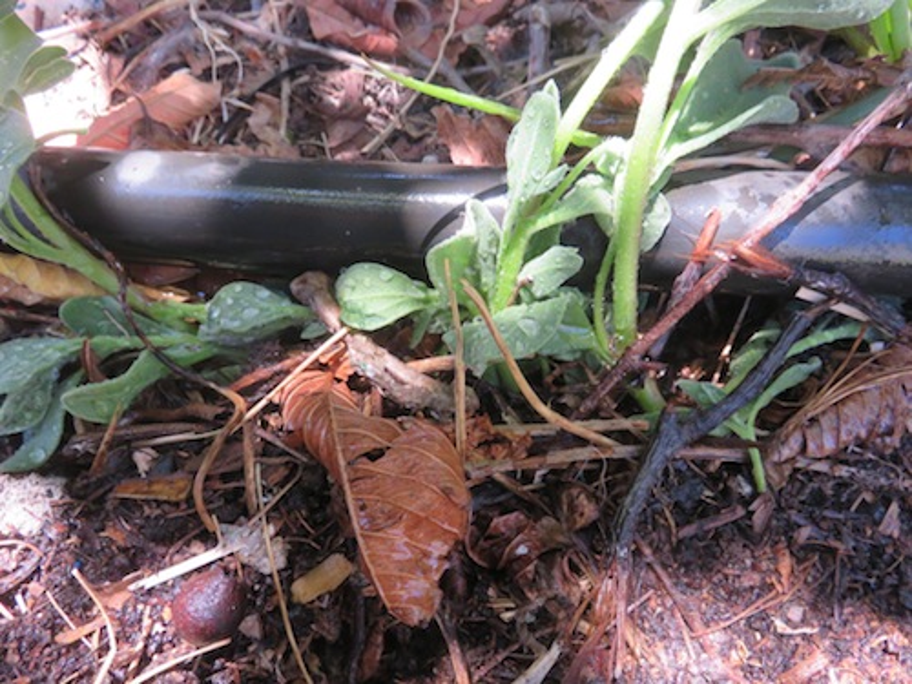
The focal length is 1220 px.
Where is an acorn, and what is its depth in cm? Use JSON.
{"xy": [208, 606], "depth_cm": 21.3}
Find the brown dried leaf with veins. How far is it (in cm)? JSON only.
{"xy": [387, 491], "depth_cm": 21.4}
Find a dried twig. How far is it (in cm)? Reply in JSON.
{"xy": [526, 383], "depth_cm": 22.1}
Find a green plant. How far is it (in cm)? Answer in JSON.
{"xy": [770, 391], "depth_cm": 22.8}
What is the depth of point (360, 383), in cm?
23.5
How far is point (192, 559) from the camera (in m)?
0.221
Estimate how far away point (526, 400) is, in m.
0.233
